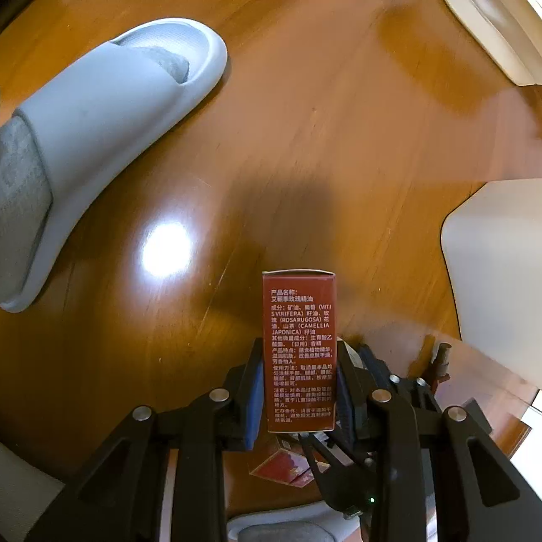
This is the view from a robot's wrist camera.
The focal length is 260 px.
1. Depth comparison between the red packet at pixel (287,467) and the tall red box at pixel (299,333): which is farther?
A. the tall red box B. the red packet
B. the red packet
